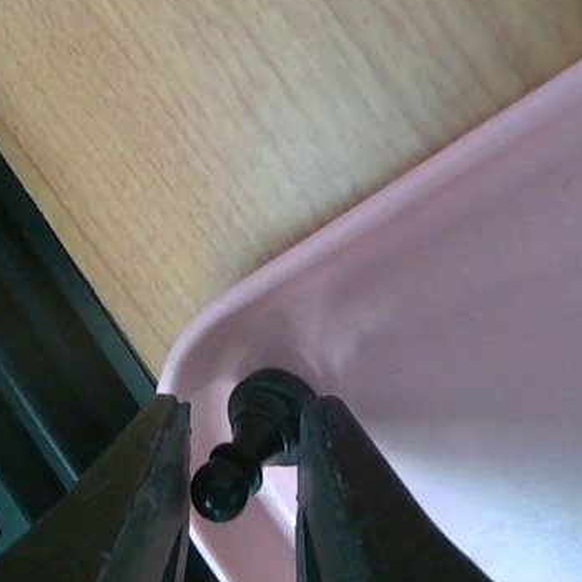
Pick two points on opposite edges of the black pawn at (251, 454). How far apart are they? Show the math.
True size ≈ 2.4 cm
Endpoints: (222, 521), (288, 373)
Size in the image = √((288 − 222)² + (521 − 373)²) = 162 px
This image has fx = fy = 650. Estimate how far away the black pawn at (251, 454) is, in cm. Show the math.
Distance from the camera = focal length × true size ÷ size in the image = 650 × 2.4 ÷ 162 = 9.6 cm
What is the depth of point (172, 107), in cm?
10.1
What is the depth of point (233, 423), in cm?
9.9
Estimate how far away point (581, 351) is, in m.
0.080
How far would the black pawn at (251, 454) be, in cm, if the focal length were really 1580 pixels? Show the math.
Distance from the camera = focal length × true size ÷ size in the image = 1580 × 2.4 ÷ 162 = 23.4 cm
